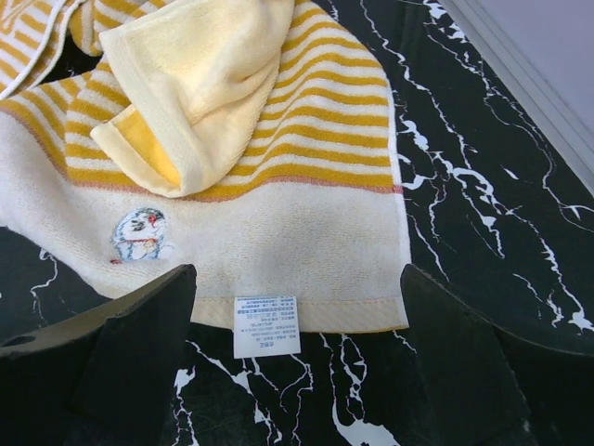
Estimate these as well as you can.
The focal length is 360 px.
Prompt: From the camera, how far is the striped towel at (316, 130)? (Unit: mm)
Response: 242mm.

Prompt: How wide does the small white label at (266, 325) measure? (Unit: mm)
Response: The small white label at (266, 325): about 34mm.

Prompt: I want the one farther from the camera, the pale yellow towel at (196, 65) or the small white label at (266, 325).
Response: The more distant is the pale yellow towel.

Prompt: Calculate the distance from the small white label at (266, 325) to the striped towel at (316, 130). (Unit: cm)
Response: I get 12.9cm.

